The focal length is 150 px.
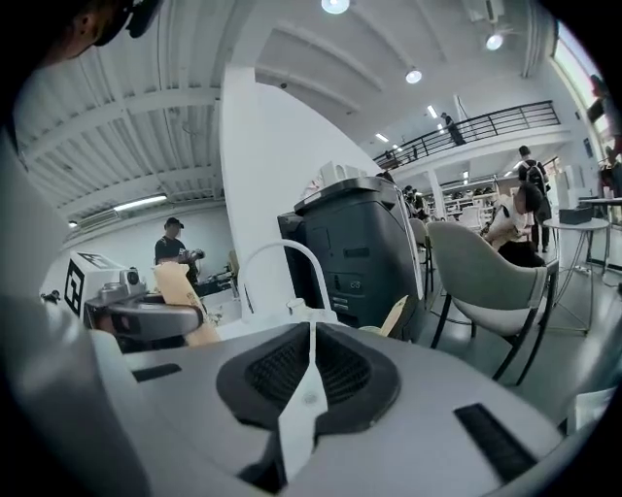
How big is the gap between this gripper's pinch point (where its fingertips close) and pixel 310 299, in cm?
100.3

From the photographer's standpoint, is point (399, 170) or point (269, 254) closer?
point (269, 254)

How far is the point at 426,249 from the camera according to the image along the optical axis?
116.9cm

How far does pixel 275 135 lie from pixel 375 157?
539.8cm

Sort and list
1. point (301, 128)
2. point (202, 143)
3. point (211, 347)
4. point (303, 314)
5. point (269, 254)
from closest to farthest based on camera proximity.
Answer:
1. point (211, 347)
2. point (303, 314)
3. point (269, 254)
4. point (202, 143)
5. point (301, 128)

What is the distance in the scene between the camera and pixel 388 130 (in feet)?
14.546

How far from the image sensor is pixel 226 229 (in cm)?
343.2

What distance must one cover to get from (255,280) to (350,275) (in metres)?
0.480

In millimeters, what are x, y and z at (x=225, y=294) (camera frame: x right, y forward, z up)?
(-792, 1186, -408)

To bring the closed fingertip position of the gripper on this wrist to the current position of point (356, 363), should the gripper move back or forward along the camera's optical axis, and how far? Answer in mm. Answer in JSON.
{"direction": "back", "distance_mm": 45}

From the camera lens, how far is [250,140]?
70.8 centimetres

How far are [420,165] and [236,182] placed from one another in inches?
227.25

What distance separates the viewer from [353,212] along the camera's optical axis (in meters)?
0.625

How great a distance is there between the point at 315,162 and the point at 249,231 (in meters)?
1.942

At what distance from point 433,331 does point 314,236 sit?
1072mm

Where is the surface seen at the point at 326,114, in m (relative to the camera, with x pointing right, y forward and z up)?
(0.481, 4.415, 5.188)

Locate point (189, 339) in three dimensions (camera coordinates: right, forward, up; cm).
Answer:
(-13.2, 11.3, -9.5)

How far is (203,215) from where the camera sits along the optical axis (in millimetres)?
3134

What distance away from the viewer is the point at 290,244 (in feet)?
1.109

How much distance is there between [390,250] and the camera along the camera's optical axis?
1.988 ft

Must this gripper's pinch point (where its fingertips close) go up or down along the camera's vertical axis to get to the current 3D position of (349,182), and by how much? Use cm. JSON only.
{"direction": "up", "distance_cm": 33.2}

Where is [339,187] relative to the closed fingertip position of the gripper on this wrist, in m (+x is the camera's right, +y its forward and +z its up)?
(0.116, 0.472, 0.311)

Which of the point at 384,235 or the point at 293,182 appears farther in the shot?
the point at 293,182

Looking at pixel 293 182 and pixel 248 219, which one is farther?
pixel 293 182

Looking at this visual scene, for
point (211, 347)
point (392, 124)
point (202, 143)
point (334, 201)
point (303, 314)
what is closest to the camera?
point (211, 347)

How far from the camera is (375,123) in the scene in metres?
4.391

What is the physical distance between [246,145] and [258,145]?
72 mm
